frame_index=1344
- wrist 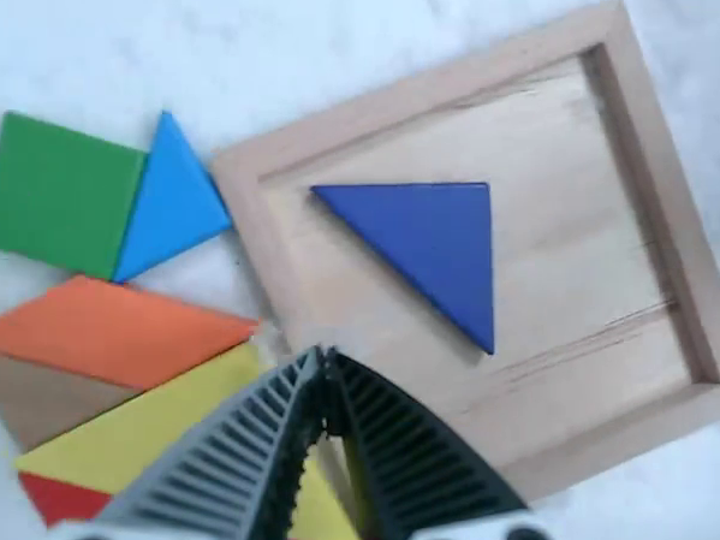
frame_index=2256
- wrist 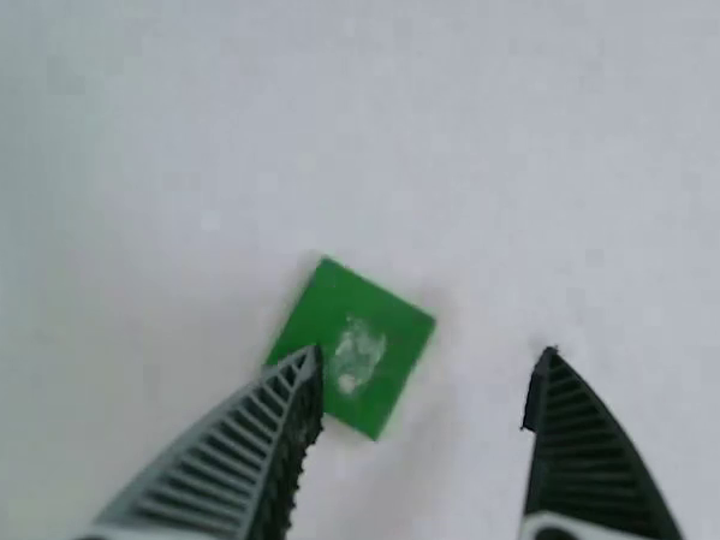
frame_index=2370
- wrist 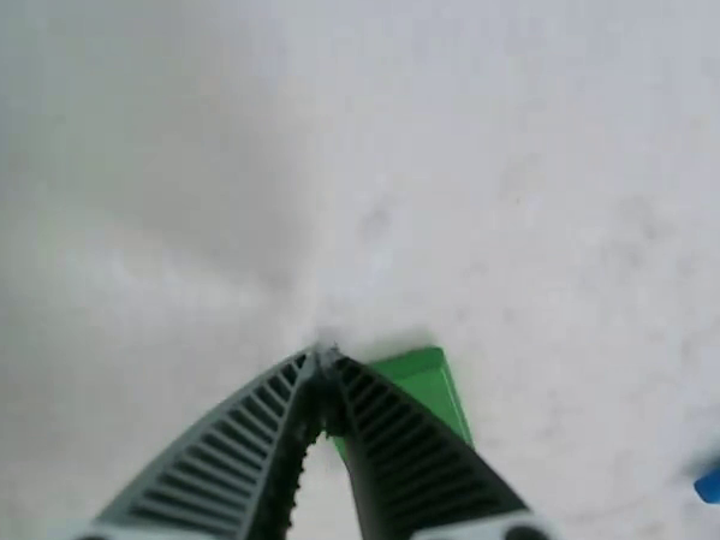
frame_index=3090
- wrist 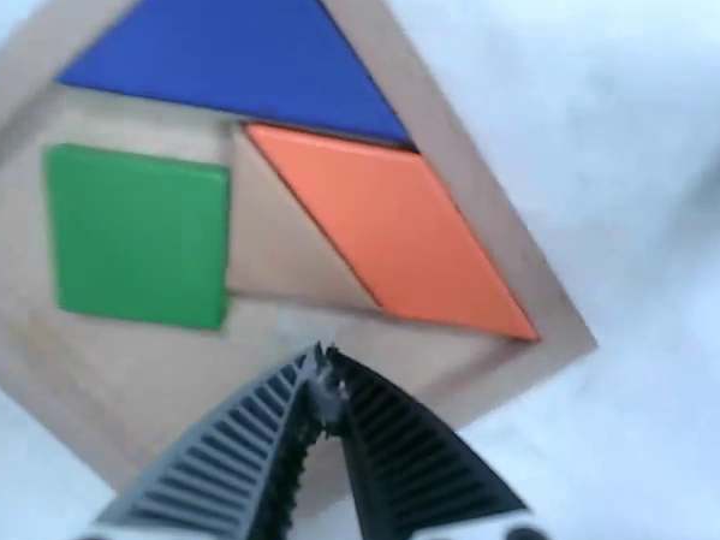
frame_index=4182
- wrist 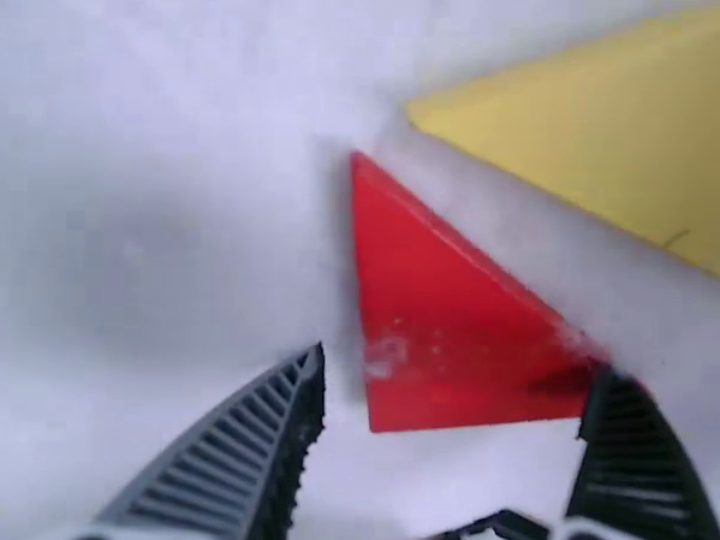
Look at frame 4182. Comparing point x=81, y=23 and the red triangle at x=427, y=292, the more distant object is the red triangle at x=427, y=292.
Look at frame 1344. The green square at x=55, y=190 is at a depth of 13.8 centimeters.
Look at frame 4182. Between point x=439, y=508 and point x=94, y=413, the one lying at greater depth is point x=439, y=508.
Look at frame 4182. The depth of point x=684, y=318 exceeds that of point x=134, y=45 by 3.8 centimeters.
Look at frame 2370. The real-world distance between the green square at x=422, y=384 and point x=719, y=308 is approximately 7.8 centimeters.
